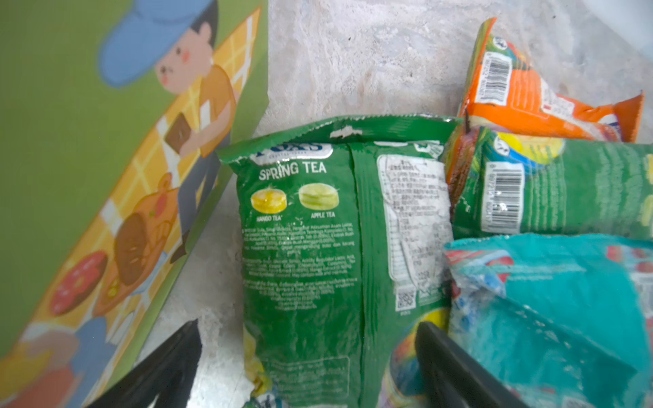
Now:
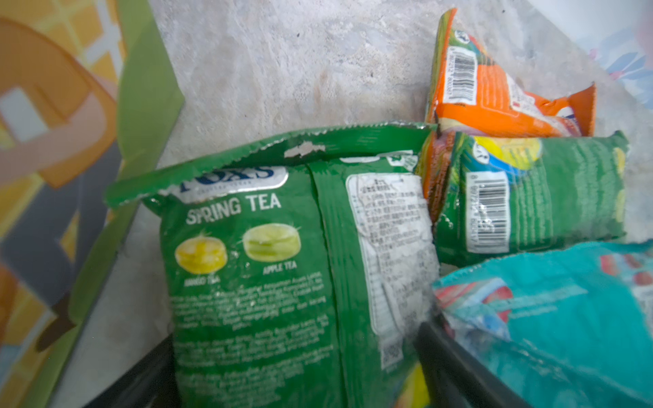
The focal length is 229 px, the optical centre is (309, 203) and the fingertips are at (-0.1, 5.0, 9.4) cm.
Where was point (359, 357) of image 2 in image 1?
[377, 292]
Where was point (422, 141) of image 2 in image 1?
[449, 133]
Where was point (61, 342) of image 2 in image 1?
[178, 262]
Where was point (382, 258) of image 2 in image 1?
[402, 222]
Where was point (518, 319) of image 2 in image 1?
[515, 281]
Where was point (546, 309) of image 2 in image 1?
[542, 277]
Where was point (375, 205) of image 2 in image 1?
[400, 180]
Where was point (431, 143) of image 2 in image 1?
[458, 137]
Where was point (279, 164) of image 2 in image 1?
[326, 141]
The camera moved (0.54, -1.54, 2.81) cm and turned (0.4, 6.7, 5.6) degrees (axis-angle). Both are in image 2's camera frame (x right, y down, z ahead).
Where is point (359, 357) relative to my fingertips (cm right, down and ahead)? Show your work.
Match in image 1: (377, 292)
Lens distortion: small
Without the rotation = (377, 292) rotated by (-0.4, -6.7, -5.6) degrees = (357, 286)
Disparity in y = 286 - 357 = -71 px
Pixels from centre = 286 - 203 = 83 px
Depth = (focal length * move down - pixels from centre * move ahead) / disparity = (229 * (-1.54) - 83 * 2.81) / (-71) = (-352.66 - 233.23) / (-71) = -585.89 / (-71) = 8.3 cm
Right of the camera ≈ 1.8 cm
Down from the camera ≈ 5.2 cm
Offset = (right, down, depth) - fingertips = (1.8, 5.2, 8.3) - (-0.1, 5.0, 9.4) = (1.9, 0.2, -1.1) cm
Between the fingers? yes
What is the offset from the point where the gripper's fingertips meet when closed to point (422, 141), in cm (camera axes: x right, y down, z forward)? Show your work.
Match in image 1: (449, 133)
Lens distortion: small
Without the rotation = (449, 133) rotated by (-0.4, -6.7, -5.6) degrees = (408, 128)
Disparity in x = 408 - 422 = -14 px
Pixels from centre = 408 - 309 = 99 px
Depth = (focal length * move right - pixels from centre * move ahead) / disparity = (229 * 0.54 - 99 * 2.81) / (-14) = (123.66 - 278.19) / (-14) = -154.53 / (-14) = 11.0 cm
Right of the camera ≈ 5.5 cm
Down from the camera ≈ -2.8 cm
Offset = (right, down, depth) - fingertips = (5.5, -2.8, 11.0) - (-0.1, 5.0, 9.4) = (5.6, -7.8, 1.6) cm
Between the fingers? no
